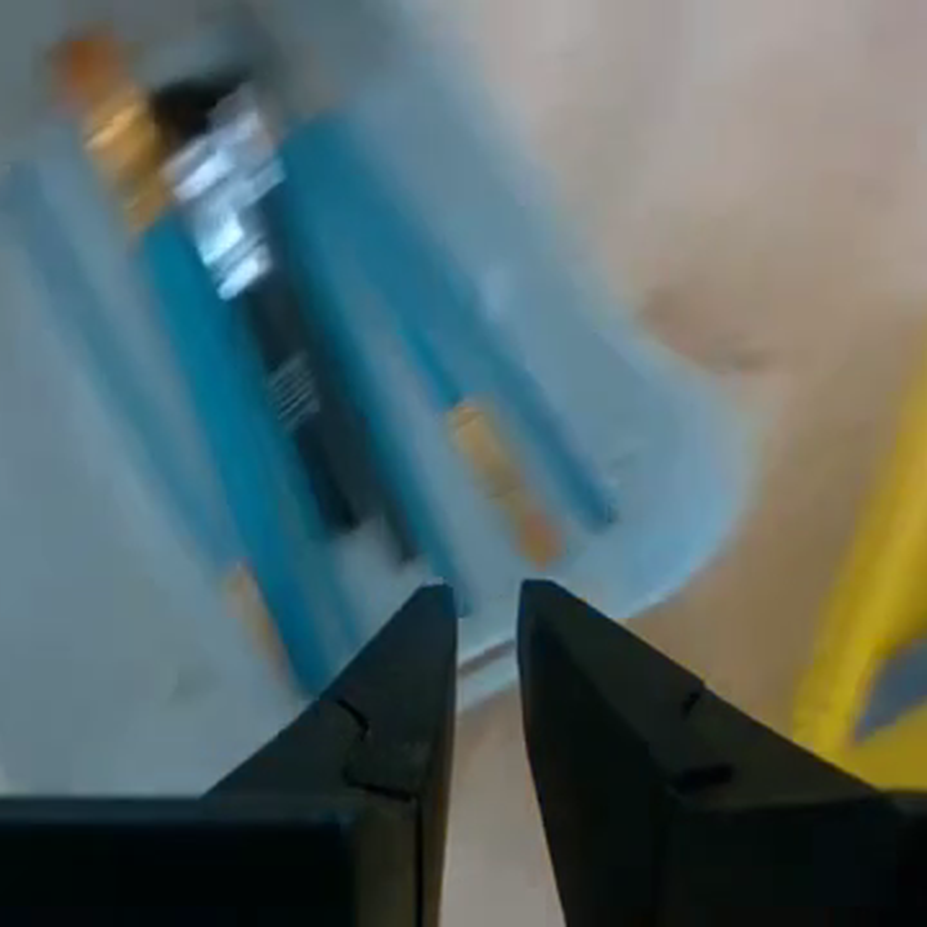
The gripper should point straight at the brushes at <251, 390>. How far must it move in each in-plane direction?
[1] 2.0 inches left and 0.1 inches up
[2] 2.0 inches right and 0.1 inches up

1

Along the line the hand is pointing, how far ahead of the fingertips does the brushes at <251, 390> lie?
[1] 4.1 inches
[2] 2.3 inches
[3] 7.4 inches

1

